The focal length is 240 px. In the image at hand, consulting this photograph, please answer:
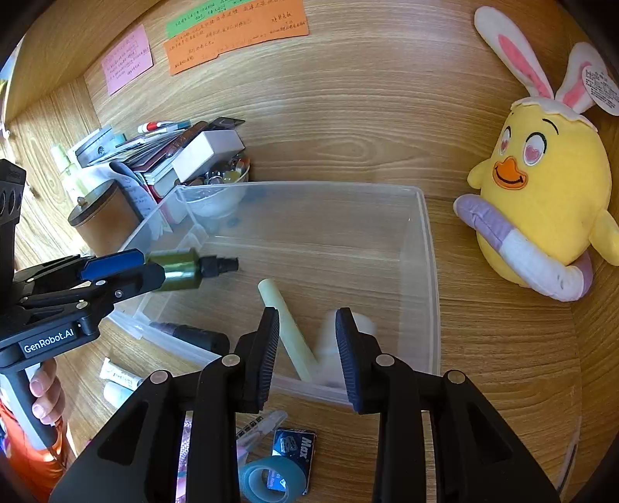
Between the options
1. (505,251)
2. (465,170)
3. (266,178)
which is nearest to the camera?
(505,251)

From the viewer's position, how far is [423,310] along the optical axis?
12.0cm

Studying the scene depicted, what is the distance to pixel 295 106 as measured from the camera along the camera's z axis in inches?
9.72

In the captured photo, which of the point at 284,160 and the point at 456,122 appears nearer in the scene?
the point at 456,122

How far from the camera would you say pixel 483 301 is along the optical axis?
0.560 ft

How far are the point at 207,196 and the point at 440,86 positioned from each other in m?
0.284

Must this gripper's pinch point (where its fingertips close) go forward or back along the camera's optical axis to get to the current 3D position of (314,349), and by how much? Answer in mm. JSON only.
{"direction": "forward", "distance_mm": 45}

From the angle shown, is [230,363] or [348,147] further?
[348,147]

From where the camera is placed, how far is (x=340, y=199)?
7.84 inches

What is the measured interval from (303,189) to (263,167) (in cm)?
14.9

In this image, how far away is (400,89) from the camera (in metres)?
0.196

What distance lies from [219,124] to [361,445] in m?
0.350

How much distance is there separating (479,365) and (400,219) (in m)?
0.143

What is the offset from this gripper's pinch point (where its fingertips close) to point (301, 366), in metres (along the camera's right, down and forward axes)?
(-0.003, 0.039, 0.024)

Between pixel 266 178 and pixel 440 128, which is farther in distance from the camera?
pixel 266 178

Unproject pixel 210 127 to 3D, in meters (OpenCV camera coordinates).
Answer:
(-0.116, -0.158, 0.246)

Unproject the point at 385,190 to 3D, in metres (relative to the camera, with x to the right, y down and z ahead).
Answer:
(0.065, -0.054, 0.180)

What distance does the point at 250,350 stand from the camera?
0.267ft

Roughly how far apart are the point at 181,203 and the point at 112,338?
0.608 feet

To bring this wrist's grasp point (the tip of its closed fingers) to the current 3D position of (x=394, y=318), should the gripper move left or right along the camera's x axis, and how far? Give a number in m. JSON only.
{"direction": "right", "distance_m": 0.071}

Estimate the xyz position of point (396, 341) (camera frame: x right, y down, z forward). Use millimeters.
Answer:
(70, 65, 166)

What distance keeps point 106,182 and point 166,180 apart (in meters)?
0.097

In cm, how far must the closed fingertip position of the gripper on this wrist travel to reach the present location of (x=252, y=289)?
10.7

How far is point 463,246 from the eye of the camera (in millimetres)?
217

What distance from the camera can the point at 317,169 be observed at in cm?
30.2

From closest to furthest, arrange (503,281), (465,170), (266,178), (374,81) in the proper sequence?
(503,281), (374,81), (465,170), (266,178)

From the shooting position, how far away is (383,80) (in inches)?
7.66
